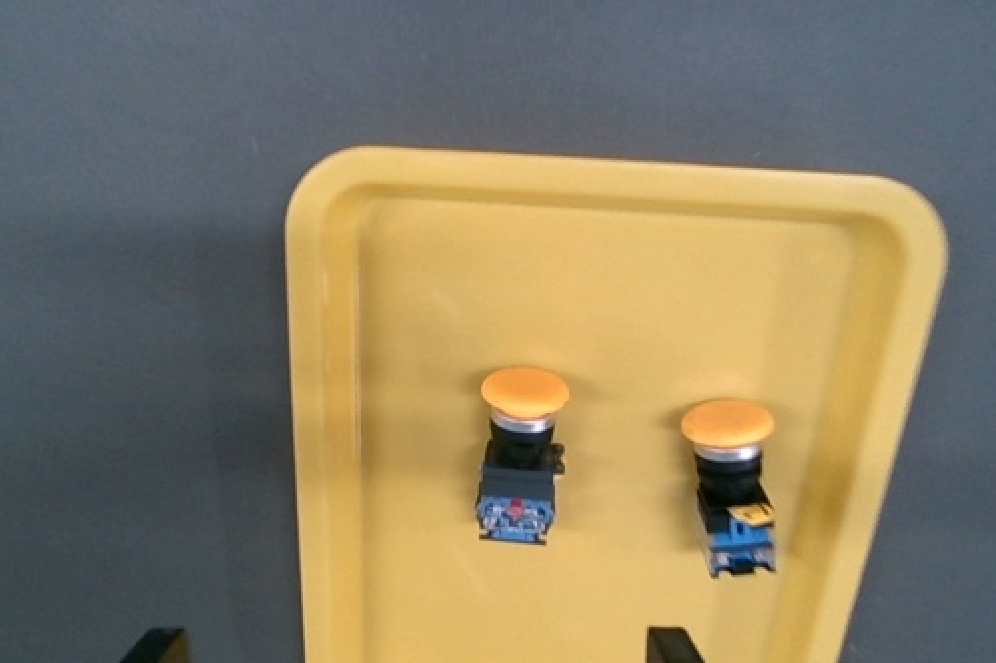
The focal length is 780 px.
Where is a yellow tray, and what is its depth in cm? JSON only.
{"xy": [612, 277], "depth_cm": 34.5}
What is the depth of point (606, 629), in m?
0.416
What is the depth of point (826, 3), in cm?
30.1
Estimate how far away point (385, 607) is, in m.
0.423
